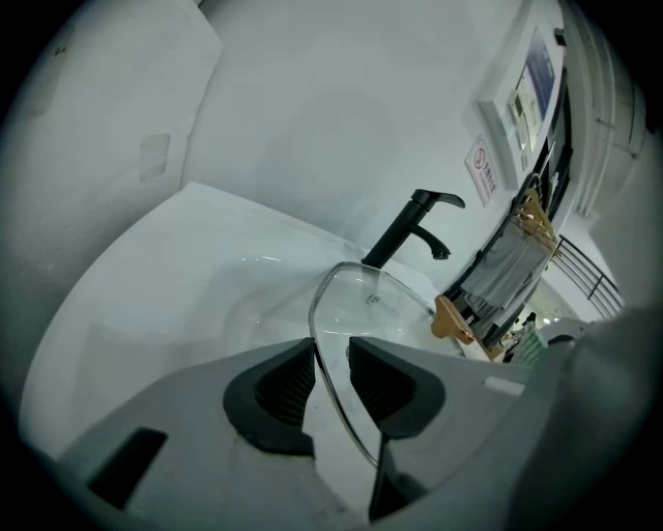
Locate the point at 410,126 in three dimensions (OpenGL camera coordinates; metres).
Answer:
(0.166, 0.289, -0.246)

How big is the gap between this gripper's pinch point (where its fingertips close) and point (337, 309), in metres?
0.168

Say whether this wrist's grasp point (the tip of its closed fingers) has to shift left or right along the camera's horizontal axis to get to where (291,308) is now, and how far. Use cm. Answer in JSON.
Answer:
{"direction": "left", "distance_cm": 7.0}

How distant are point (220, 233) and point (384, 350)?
19.6 centimetres

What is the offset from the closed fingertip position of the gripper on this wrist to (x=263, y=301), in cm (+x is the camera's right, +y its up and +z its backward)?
(-9.5, 0.4, -7.8)

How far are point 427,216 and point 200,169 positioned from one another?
0.535m

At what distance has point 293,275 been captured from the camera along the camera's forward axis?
0.647 ft

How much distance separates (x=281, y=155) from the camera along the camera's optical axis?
0.235 metres

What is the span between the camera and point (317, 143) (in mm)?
238

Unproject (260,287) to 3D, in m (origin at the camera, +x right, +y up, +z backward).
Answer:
(-0.077, -0.027, -0.159)

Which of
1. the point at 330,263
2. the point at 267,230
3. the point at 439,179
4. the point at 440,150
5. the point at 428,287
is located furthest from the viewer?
the point at 428,287

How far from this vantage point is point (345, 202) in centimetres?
32.0

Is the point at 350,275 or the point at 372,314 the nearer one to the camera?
the point at 350,275

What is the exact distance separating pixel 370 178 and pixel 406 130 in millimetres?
136

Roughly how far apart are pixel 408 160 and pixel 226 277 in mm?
397

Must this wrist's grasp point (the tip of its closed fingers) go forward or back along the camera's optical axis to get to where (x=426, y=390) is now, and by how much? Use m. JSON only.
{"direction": "back", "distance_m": 0.070}

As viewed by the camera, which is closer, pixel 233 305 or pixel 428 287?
pixel 233 305

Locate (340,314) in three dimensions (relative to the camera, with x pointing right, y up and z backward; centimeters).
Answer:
(1.5, -9.7, -28.1)

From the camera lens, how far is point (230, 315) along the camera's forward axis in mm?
130

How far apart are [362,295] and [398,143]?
32.0 cm

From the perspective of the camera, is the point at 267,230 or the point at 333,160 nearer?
the point at 267,230

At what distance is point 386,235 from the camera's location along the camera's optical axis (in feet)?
0.928

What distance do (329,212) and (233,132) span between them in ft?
0.767

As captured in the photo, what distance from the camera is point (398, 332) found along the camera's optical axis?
32.5 centimetres

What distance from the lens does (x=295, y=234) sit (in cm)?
24.5

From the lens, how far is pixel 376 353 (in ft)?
0.237

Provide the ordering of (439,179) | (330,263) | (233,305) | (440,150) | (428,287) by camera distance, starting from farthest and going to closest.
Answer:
(428,287)
(439,179)
(440,150)
(330,263)
(233,305)
